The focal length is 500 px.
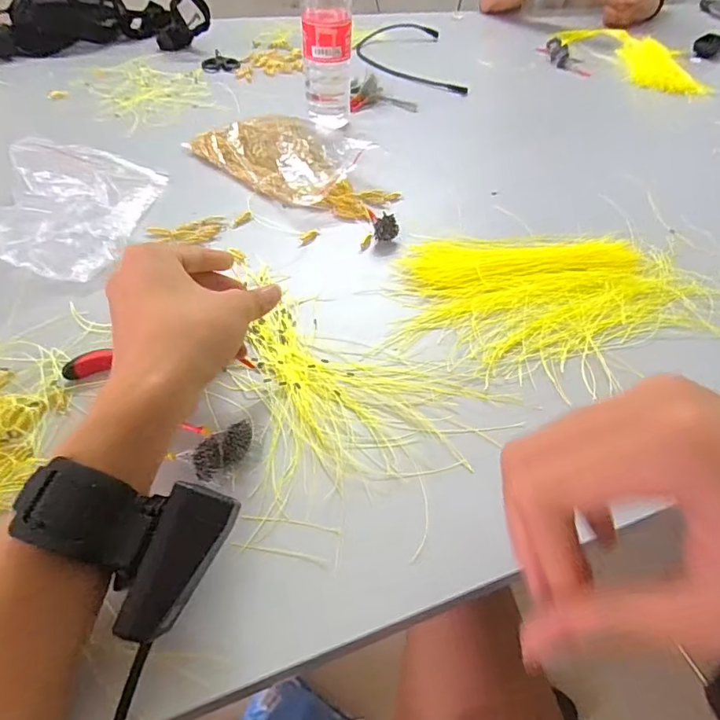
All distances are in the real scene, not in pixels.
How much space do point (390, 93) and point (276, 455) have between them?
65.3cm

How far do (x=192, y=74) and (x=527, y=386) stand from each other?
0.721 metres

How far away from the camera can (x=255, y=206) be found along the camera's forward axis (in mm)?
539

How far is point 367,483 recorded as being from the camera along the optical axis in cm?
32.0

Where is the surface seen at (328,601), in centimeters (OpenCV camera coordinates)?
(-1.7, 13.5, 27.7)

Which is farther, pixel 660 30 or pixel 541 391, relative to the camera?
pixel 660 30

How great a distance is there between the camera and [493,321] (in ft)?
1.423

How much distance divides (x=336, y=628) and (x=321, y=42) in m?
0.634

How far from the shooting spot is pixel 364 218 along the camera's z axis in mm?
536

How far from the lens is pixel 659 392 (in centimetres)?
15.5

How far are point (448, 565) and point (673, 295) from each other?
0.355 meters

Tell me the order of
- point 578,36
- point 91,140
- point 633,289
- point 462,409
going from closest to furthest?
point 462,409, point 633,289, point 91,140, point 578,36

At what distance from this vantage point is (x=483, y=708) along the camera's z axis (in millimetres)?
418

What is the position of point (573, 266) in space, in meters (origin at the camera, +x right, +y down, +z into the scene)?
(0.209, -0.092, 0.487)

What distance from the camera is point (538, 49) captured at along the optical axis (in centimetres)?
96.6

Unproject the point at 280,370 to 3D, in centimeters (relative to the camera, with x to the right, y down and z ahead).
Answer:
(-6.0, 0.8, 37.6)

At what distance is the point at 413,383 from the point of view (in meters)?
0.382

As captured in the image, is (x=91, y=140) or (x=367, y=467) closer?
(x=367, y=467)

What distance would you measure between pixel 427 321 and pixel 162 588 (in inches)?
11.37

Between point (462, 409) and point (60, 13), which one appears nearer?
point (462, 409)

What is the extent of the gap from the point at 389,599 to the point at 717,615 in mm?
168

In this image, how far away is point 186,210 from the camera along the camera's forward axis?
525 millimetres

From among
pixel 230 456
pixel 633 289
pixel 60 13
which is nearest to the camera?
pixel 230 456
